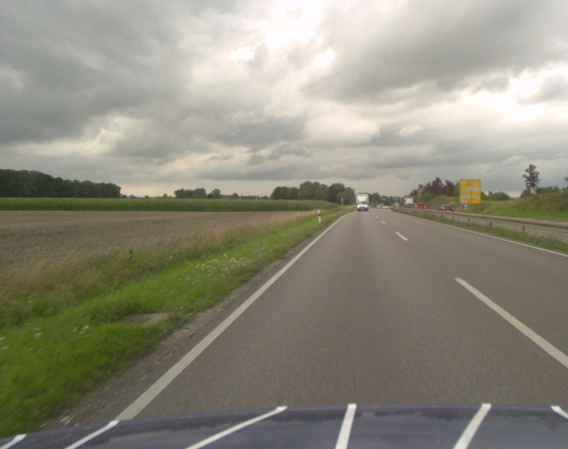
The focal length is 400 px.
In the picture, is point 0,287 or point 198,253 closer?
point 0,287

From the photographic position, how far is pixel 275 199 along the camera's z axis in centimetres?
7180

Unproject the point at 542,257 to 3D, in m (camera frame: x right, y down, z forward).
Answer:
(7.18, 0.93, 9.94)

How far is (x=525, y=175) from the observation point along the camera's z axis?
53559 millimetres

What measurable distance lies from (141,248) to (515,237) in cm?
1312

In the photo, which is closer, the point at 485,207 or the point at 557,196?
the point at 557,196

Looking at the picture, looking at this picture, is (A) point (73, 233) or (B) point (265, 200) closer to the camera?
(A) point (73, 233)

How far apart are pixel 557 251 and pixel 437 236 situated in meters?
6.29

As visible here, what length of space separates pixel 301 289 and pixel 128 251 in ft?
22.0

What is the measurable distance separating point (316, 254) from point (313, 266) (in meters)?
2.31

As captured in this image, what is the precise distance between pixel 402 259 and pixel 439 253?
5.27ft

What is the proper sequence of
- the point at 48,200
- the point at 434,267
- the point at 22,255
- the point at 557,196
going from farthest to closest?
the point at 48,200 → the point at 557,196 → the point at 22,255 → the point at 434,267

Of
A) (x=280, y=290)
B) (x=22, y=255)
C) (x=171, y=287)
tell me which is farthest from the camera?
(x=22, y=255)

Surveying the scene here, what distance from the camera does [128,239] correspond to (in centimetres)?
1557

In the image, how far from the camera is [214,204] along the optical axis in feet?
226

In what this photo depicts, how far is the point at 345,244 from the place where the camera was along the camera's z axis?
15.1 metres

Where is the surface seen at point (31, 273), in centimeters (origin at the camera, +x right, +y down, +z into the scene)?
(-464, 91, 860)

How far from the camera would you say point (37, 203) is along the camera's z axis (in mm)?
69309

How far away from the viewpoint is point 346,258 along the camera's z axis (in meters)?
11.4

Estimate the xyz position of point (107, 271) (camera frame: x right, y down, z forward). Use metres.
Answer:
(-3.96, 1.07, 10.25)

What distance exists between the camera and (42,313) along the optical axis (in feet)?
24.9

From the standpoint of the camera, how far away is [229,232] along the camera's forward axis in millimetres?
19210

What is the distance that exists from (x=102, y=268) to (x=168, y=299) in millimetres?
4292
